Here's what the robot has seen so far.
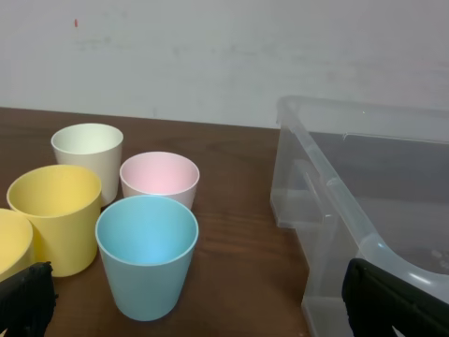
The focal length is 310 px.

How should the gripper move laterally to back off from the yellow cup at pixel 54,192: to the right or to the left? right
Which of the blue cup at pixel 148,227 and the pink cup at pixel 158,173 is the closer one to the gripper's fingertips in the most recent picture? blue cup
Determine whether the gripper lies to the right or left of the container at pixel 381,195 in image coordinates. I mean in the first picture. left
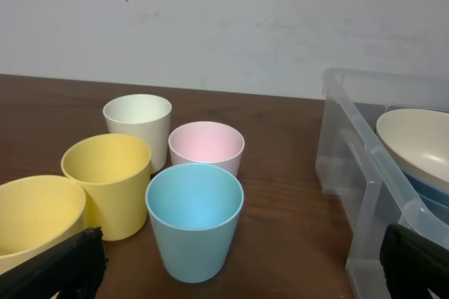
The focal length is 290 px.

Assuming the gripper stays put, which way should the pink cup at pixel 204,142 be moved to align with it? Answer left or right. right
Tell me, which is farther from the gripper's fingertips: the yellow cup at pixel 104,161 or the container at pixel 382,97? container
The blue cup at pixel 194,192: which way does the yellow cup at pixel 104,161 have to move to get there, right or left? right
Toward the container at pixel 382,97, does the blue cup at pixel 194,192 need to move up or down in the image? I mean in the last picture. up
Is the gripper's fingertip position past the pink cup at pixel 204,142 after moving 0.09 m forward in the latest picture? No
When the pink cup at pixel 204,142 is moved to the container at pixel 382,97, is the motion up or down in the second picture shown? up
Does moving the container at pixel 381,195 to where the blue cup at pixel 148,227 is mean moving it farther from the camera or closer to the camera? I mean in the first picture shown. closer
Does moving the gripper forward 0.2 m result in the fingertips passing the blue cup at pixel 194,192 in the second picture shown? Yes
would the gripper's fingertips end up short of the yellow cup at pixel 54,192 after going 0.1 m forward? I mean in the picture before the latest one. Yes
